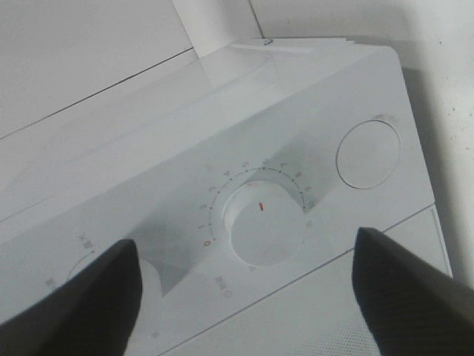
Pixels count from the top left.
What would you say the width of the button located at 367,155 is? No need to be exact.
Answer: My estimate is 0.03 meters.
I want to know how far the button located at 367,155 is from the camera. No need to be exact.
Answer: 0.18 meters, roughly.
